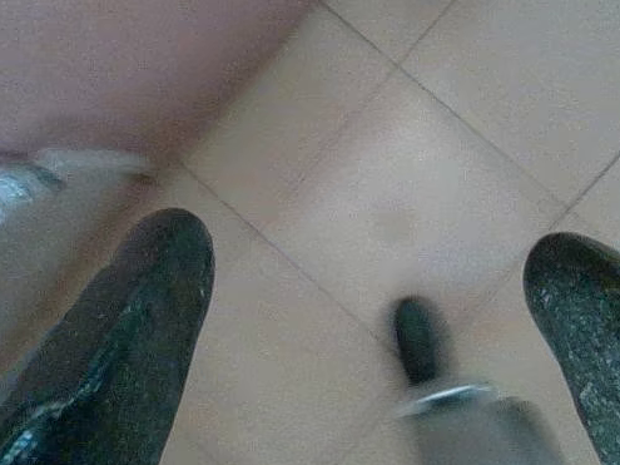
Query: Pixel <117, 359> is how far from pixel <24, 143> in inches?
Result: 16.5 inches
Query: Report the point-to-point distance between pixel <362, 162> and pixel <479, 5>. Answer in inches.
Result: 9.8 inches
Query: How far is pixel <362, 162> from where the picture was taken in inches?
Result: 26.1 inches
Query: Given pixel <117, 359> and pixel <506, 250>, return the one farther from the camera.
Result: Pixel <506, 250>
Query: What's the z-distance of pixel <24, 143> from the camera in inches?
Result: 16.5 inches
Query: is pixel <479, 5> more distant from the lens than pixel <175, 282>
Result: Yes
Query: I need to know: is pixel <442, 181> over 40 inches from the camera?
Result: No
